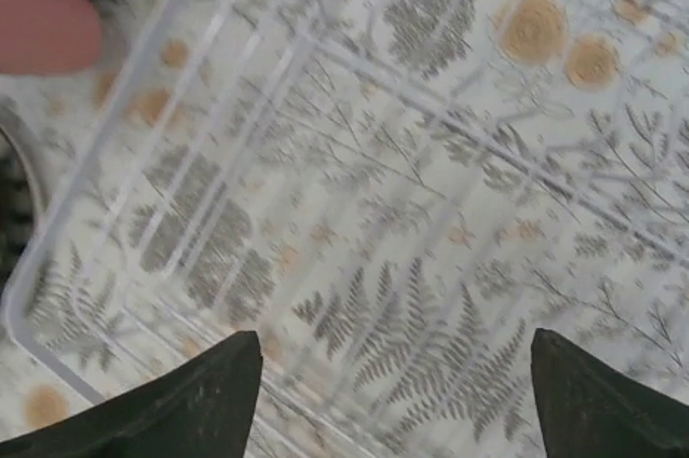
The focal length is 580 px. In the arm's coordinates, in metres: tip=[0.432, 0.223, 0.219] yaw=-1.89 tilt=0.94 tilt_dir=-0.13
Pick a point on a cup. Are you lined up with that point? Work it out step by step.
Cup: at (2, 11)
Going straight down, the gripper lands at: (484, 315)
Error right in the image ≈ -0.242 m
Error up in the image ≈ 0.161 m
Image right, in the arm's axes = (cos(yaw), sin(yaw)) = (cos(-1.89), sin(-1.89)) = (-0.314, -0.949)
Image up, in the arm's axes = (-sin(yaw), cos(yaw)) = (0.949, -0.314)
Move = error right × image right + error up × image up = -0.242 × (-0.314, -0.949) + 0.161 × (0.949, -0.314) = (0.229, 0.179) m
Target = tip + move = (0.432, 0.223) + (0.229, 0.179) = (0.661, 0.402) m
Distance to move = √(0.229² + 0.179²) = 0.291 m
Lined up (within 0.02 m)? 0.291 ≥ 0.02, so no
